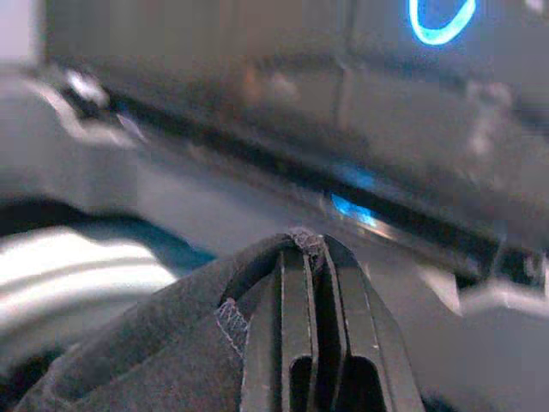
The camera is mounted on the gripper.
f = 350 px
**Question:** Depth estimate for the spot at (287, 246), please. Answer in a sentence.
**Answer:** The camera is separated from the spot at (287, 246) by 101 millimeters.

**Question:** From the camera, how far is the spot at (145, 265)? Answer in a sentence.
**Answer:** The spot at (145, 265) appears at a camera distance of 316 millimeters.

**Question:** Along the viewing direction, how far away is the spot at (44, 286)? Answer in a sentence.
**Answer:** The spot at (44, 286) has a depth from the camera of 293 millimeters.

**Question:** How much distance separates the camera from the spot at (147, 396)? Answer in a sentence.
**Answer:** Looking through the camera, the spot at (147, 396) is about 98 millimeters away.

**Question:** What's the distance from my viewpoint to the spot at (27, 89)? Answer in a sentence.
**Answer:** In camera coordinates, the spot at (27, 89) has a depth of 231 millimeters.

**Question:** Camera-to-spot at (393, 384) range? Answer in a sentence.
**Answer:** The z-distance from the camera to the spot at (393, 384) is 62 millimeters.

